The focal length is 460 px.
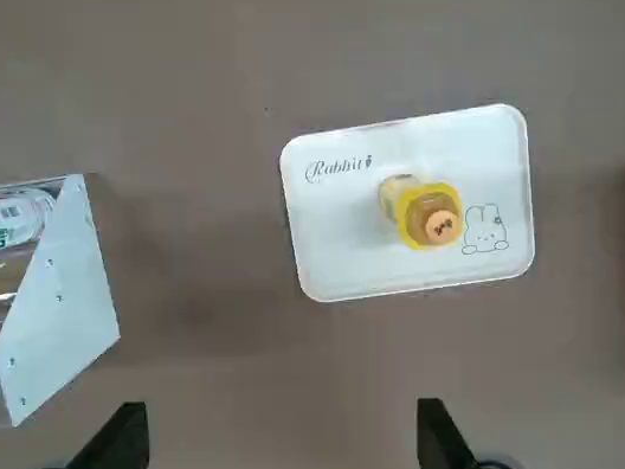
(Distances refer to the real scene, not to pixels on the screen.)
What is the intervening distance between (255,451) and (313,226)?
0.350 meters

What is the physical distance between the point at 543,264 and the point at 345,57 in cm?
36.9

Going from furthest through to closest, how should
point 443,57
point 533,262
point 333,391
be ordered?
point 333,391, point 533,262, point 443,57

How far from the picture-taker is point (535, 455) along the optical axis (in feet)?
2.119

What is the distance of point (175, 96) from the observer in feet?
1.923

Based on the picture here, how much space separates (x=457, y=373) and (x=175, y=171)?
47.1 cm

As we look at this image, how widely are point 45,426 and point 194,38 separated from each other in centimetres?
60.7

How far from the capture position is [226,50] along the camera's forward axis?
1.877 feet

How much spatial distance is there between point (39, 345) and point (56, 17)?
40.5 cm

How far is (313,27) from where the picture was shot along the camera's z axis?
1.841 feet

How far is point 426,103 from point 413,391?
1.276ft

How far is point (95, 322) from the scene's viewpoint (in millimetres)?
596

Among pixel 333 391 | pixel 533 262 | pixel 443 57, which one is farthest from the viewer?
pixel 333 391

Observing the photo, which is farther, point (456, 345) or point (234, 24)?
point (456, 345)

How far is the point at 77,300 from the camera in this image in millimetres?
563

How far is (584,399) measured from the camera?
2.055 feet

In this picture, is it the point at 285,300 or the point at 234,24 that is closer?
the point at 234,24

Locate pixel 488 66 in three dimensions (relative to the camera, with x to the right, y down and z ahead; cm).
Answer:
(21.3, -20.3, 55.7)

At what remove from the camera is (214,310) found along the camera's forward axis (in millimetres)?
635

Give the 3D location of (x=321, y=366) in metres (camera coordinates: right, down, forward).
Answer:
(0.012, 0.186, 0.640)

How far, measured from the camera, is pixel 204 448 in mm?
676

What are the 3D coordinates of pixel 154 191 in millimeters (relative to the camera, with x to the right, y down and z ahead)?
(-210, -57, 610)

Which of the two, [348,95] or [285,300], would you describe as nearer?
[348,95]
